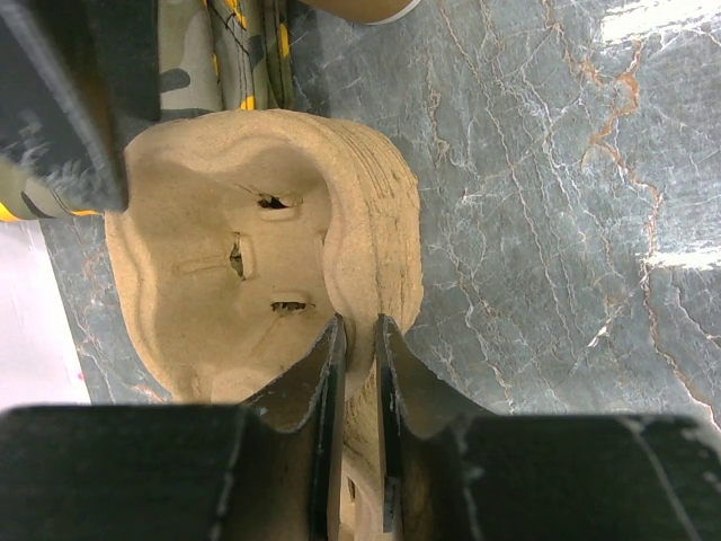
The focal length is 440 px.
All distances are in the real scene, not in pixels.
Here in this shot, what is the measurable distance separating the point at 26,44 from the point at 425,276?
0.188m

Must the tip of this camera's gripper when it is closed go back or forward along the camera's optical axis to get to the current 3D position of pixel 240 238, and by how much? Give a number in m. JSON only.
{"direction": "forward", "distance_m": 0.040}

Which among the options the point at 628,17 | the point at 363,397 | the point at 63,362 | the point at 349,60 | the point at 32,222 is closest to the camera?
the point at 363,397

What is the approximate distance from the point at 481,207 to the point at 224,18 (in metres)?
0.157

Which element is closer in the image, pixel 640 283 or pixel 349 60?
pixel 640 283

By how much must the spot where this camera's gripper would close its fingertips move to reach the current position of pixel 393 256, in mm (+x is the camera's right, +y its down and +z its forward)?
(11, -24, 4)

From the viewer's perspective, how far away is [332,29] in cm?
22.8

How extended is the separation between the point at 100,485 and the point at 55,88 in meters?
0.093

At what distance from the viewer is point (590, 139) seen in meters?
0.196

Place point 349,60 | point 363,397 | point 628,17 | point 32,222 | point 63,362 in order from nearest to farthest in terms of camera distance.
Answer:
point 363,397
point 628,17
point 349,60
point 32,222
point 63,362

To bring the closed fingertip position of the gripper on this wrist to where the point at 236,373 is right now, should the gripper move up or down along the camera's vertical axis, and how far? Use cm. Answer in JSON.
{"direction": "down", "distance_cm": 2.0}

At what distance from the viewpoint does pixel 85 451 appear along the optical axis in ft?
0.104

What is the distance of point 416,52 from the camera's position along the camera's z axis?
215mm

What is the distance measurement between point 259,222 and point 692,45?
19.0 cm

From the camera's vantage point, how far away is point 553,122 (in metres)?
0.200

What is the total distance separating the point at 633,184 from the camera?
0.193 meters

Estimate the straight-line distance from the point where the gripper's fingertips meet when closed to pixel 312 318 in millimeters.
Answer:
44

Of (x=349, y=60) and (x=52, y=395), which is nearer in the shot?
(x=349, y=60)

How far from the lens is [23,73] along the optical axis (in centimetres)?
8.9

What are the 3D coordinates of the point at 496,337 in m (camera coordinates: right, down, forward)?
(0.067, 0.034, 0.230)

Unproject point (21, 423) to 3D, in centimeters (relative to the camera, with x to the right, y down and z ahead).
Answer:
(-2.6, 1.1, 3.3)

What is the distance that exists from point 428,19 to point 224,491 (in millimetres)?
228

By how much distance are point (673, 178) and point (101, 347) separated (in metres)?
0.391

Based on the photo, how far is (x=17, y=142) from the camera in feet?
0.338

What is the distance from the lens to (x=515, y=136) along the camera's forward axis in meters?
0.207

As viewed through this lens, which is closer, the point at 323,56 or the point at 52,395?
the point at 323,56

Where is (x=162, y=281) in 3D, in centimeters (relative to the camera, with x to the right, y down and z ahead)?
(-7.8, 0.3, 16.8)
